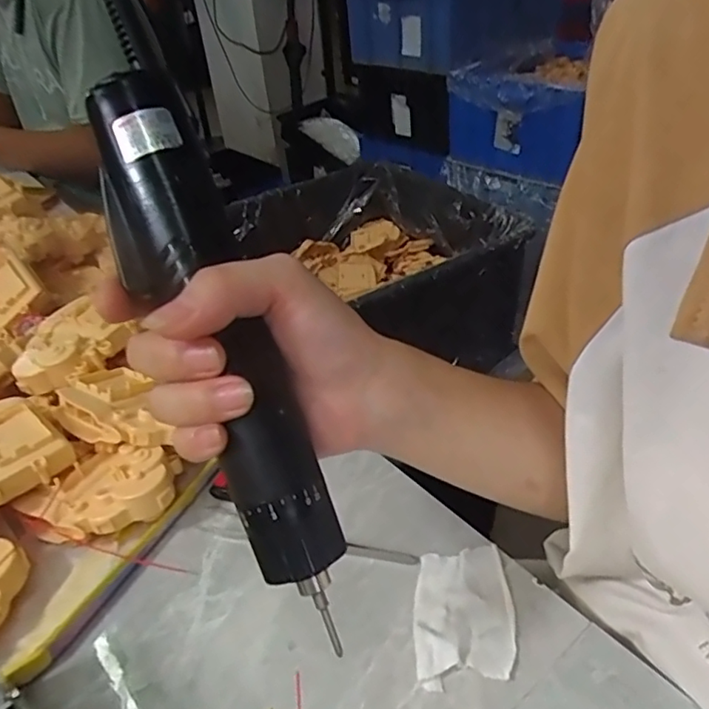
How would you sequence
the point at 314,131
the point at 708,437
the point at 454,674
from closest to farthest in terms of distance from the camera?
the point at 708,437 → the point at 454,674 → the point at 314,131

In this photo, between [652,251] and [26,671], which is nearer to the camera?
[652,251]

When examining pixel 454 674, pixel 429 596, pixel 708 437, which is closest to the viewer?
pixel 708 437

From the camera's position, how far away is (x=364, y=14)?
1744 mm

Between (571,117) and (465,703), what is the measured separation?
138.2cm

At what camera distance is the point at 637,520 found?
25.7cm

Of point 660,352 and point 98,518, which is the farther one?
point 98,518

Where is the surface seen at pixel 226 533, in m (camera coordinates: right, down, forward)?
(-0.079, 0.110, 0.363)

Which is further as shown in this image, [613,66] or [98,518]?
[98,518]

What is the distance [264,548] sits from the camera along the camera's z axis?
0.697 feet

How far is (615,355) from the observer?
0.256m

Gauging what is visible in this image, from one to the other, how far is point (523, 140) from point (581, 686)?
1.461 m

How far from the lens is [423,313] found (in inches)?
30.84

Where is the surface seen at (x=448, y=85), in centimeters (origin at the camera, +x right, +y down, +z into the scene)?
(25.3, -72.7, 159.3)

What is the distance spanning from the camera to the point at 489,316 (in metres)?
0.864

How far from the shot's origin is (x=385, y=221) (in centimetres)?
108.0

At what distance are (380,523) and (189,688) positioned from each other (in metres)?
0.133

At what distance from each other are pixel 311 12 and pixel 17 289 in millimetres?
2495

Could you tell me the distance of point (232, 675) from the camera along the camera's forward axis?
29.4 centimetres

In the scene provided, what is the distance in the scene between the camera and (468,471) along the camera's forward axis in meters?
0.275

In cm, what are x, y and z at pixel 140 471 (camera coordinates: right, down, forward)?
(-12.7, 7.0, 35.2)

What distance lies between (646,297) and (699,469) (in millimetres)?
65

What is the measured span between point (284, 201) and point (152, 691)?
84.6 centimetres
